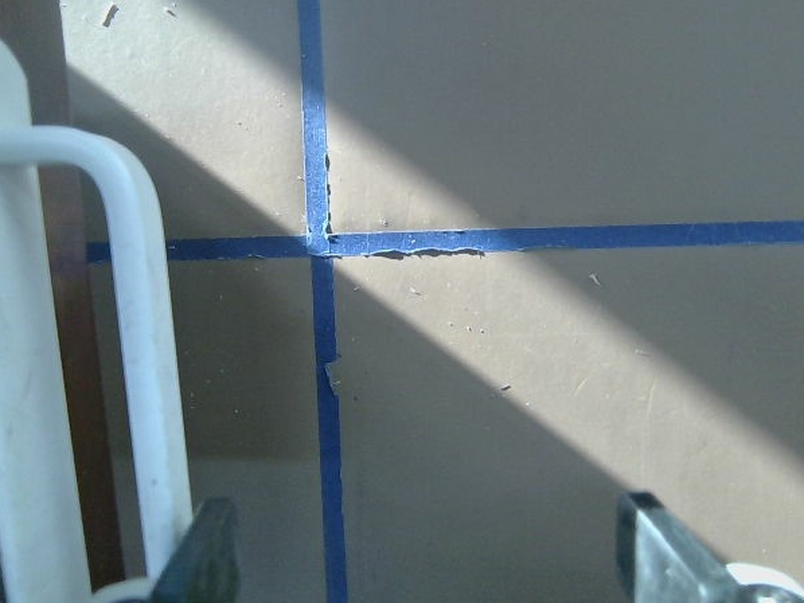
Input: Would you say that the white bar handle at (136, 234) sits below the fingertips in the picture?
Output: no
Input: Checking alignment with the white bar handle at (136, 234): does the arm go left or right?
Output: left
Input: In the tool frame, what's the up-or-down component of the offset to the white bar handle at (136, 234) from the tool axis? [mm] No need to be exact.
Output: up: 70
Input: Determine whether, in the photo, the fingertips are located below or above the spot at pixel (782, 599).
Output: above
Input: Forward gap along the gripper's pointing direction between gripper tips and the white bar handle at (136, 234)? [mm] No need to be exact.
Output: 6
